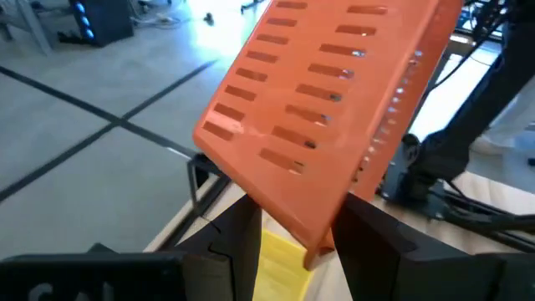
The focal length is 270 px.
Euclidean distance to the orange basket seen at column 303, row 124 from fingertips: 3.3cm
